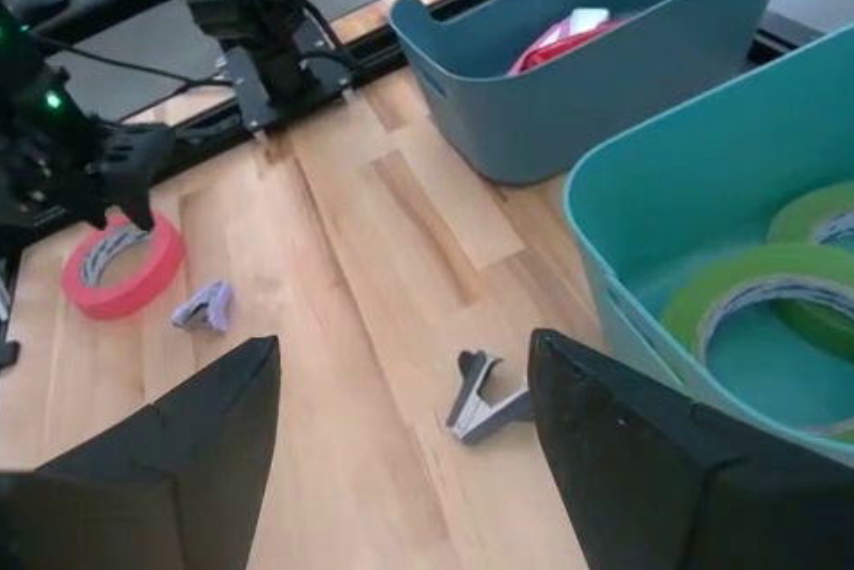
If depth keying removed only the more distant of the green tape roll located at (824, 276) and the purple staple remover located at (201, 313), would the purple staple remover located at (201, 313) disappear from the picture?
yes
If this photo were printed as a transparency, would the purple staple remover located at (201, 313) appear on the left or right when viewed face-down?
right
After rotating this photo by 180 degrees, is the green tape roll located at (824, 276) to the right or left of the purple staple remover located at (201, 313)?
left
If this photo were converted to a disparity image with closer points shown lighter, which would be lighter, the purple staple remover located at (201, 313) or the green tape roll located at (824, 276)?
the green tape roll
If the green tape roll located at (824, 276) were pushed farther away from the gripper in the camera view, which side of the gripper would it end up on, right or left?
right
